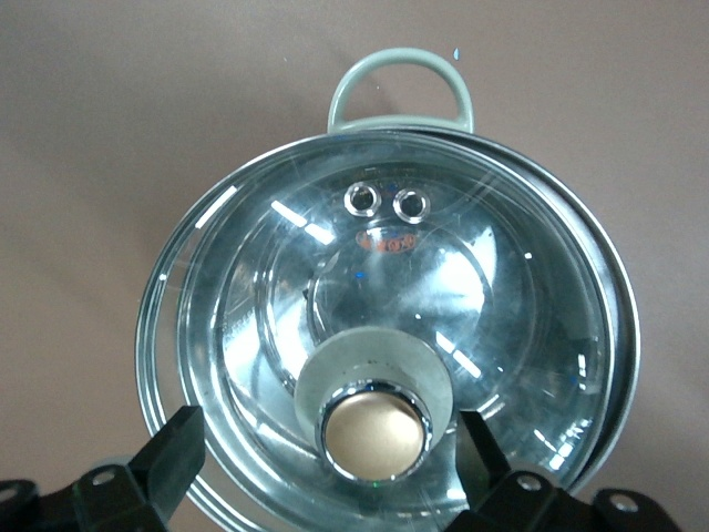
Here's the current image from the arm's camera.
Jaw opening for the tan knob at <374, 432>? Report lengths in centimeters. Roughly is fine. Roughly 4 centimetres
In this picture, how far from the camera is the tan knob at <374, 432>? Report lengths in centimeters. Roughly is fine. Roughly 16 centimetres
